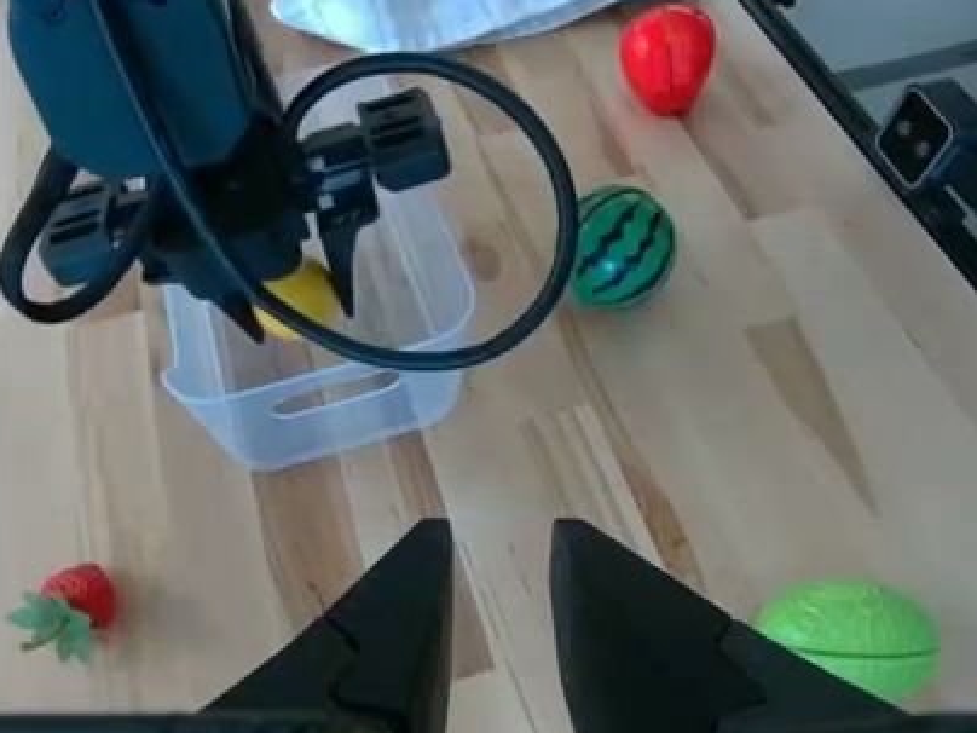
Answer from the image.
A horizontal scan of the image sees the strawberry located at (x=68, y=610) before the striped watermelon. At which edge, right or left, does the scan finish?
right
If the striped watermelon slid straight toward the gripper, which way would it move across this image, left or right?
left
